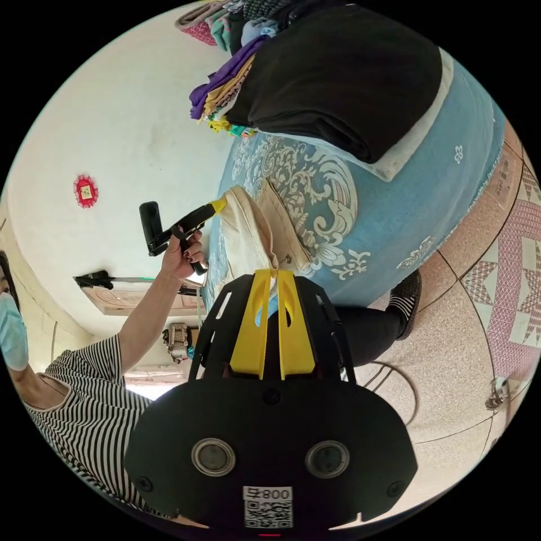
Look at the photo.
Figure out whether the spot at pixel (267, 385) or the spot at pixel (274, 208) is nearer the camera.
the spot at pixel (267, 385)
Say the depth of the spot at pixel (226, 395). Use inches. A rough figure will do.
2 inches
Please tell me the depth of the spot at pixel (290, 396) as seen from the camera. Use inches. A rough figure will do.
2 inches
